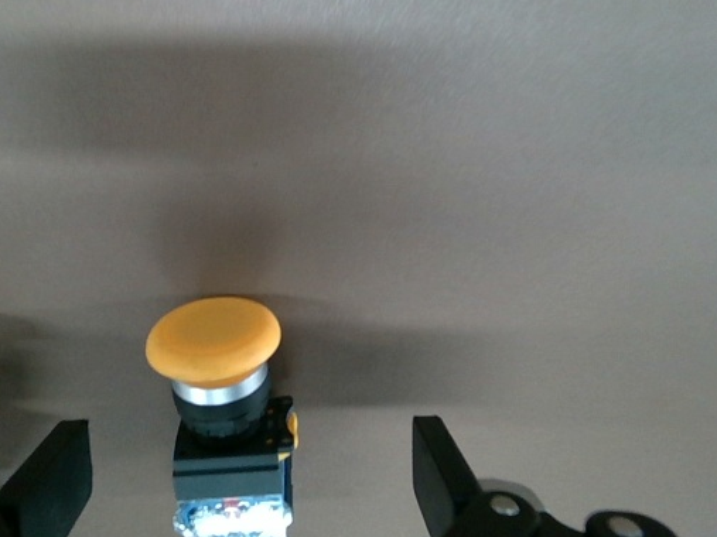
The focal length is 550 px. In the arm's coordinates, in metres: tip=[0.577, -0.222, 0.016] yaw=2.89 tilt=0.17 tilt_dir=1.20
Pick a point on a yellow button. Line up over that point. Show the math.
Yellow button: at (207, 345)
Where the gripper would land: (251, 423)
Offset right in the picture ≈ -0.012 m
Offset up in the picture ≈ 0.027 m
Picture right, in the arm's axes = (cos(yaw), sin(yaw)) = (cos(2.89), sin(2.89)) = (-0.969, 0.249)
Picture up, in the arm's axes = (-sin(yaw), cos(yaw)) = (-0.249, -0.969)
Move = offset right · picture right + offset up · picture up = -0.012 · (-0.969, 0.249) + 0.027 · (-0.249, -0.969) = (0.005, -0.029) m
New position = tip + move = (0.577, -0.222) + (0.005, -0.029) = (0.582, -0.251) m
Length of the move = √(0.005² + (-0.029)²) = 0.029 m
Lined up to begin with (within 0.02 m)? 0.029 ≥ 0.02, so no
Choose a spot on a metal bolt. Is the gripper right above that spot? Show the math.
Metal bolt: at (502, 505)
Where the gripper would land: (251, 423)
Offset right in the picture ≈ 0.053 m
Offset up in the picture ≈ 0.024 m, ignoring height (the point only appears below the landing spot because of the viewpoint)
Picture right, in the arm's axes = (cos(yaw), sin(yaw)) = (cos(2.89), sin(2.89)) = (-0.969, 0.249)
Picture up, in the arm's axes = (-sin(yaw), cos(yaw)) = (-0.249, -0.969)
Move = offset right · picture right + offset up · picture up = 0.053 · (-0.969, 0.249) + 0.024 · (-0.249, -0.969) = (-0.057, -0.010) m
New position = tip + move = (0.577, -0.222) + (-0.057, -0.010) = (0.520, -0.232) m
Length of the move = √((-0.057)² + (-0.010)²) = 0.058 m
Lined up (within 0.02 m)? 0.058 ≥ 0.02, so no
